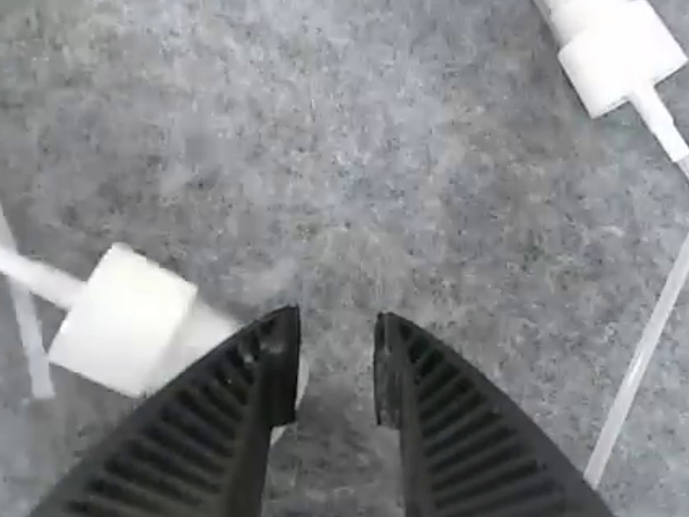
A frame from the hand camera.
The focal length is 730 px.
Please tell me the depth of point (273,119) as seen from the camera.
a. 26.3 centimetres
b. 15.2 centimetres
b. 15.2 centimetres
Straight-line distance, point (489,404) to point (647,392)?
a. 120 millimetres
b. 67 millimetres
b. 67 millimetres
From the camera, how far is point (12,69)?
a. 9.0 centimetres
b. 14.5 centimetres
b. 14.5 centimetres
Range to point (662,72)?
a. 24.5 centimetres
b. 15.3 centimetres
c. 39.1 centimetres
b. 15.3 centimetres
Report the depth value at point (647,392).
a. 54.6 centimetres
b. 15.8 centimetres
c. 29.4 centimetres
b. 15.8 centimetres
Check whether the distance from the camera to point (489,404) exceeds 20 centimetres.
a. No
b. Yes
a. No
